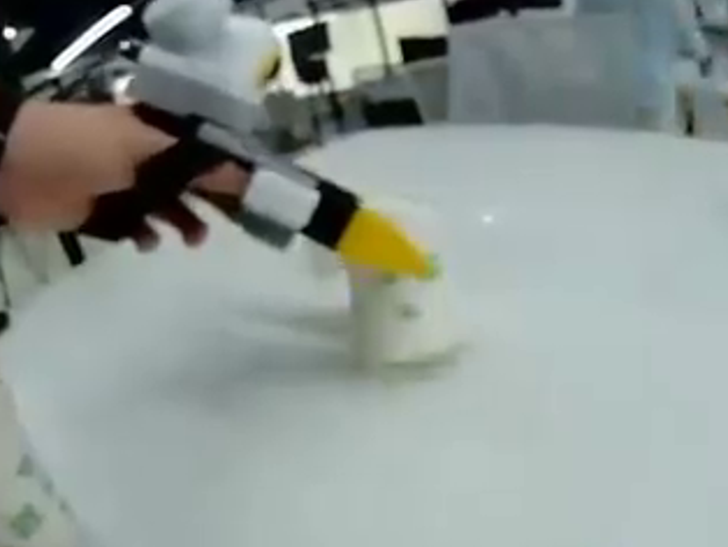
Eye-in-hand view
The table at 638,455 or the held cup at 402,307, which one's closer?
table
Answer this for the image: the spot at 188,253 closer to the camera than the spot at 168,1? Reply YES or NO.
NO
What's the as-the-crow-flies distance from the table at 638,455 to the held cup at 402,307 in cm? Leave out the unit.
14.7
